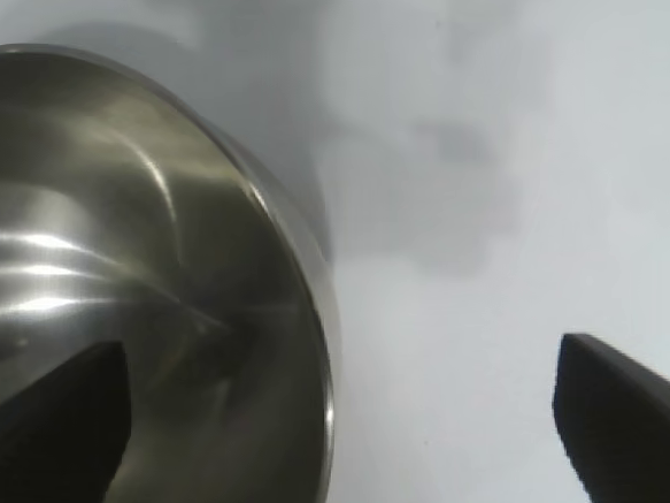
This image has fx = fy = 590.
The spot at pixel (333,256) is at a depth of 24.4 cm.
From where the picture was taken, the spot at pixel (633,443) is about 9.6 cm away.
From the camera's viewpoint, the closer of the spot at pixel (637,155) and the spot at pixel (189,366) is the spot at pixel (637,155).
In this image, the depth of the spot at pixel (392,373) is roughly 24.2 cm.
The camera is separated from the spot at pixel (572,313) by 22.2 cm.
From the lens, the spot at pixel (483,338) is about 23.1 cm away.
